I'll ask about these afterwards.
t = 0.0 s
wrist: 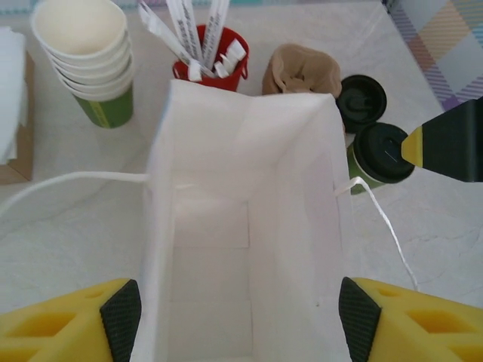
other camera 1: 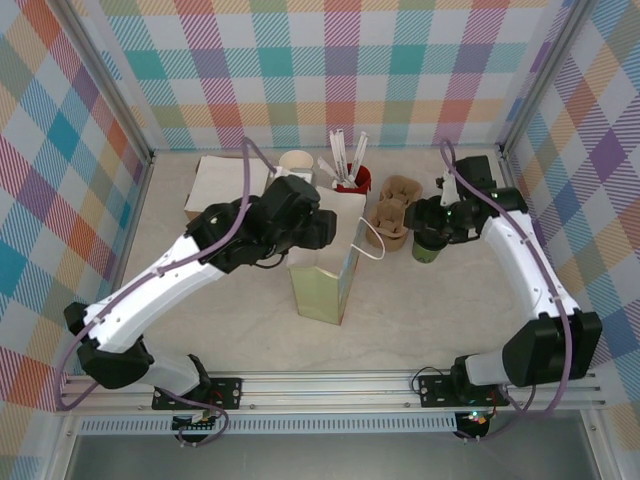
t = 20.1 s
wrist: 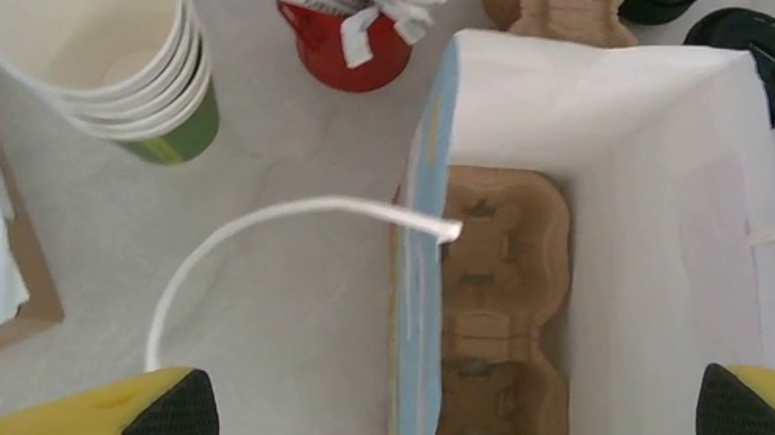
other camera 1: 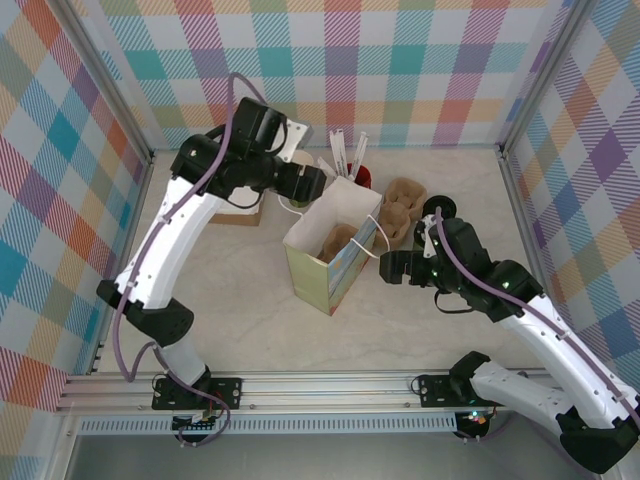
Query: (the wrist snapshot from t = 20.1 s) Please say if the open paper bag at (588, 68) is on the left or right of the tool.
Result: Right
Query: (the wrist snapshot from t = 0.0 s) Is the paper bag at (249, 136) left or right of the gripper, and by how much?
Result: Right: 1.0 cm
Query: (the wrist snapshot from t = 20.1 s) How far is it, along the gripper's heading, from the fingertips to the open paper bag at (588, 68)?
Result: Approx. 15.6 cm
